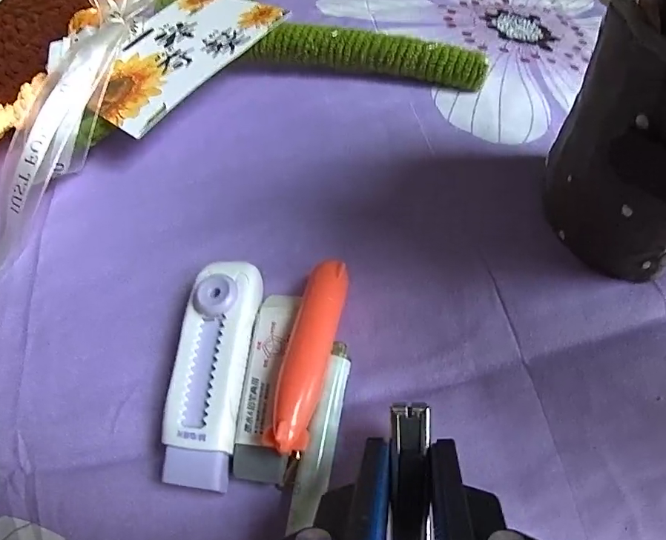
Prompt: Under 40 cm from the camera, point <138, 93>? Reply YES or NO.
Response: YES

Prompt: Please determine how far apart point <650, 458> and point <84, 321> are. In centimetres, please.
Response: 22.0 cm

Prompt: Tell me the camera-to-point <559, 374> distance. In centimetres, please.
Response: 13.6 cm

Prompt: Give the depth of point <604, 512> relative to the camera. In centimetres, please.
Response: 10.9 cm

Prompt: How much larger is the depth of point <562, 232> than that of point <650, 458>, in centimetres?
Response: 4.5 cm

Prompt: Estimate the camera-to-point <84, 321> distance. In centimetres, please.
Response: 16.8 cm

